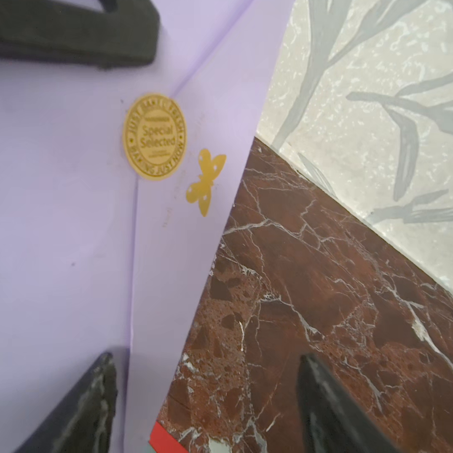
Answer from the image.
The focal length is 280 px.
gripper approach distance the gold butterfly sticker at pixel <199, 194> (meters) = 0.032
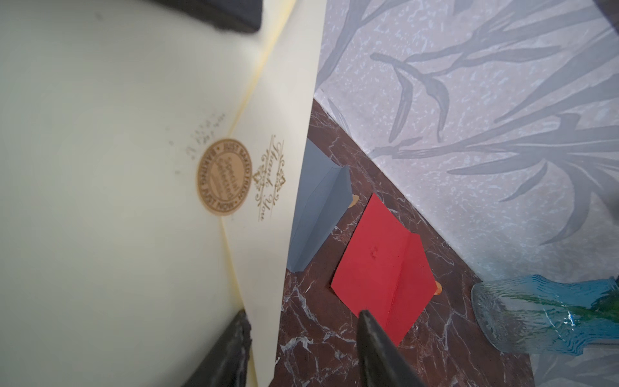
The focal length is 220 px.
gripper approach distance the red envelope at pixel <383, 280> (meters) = 0.204
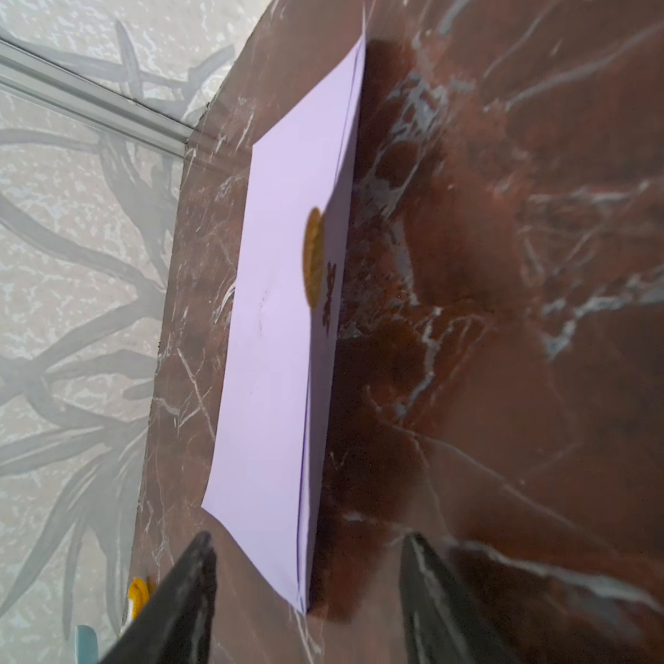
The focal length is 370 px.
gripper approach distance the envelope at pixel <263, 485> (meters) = 0.064
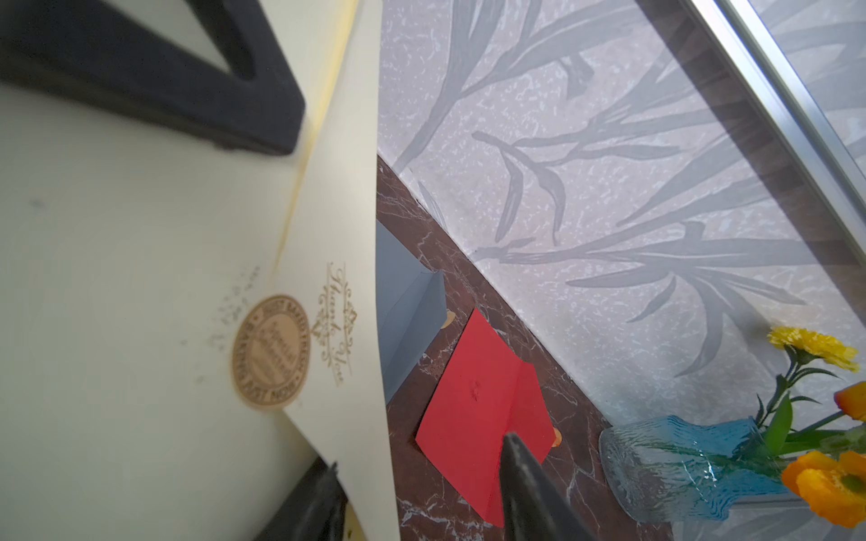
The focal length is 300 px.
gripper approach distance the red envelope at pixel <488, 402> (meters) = 0.219
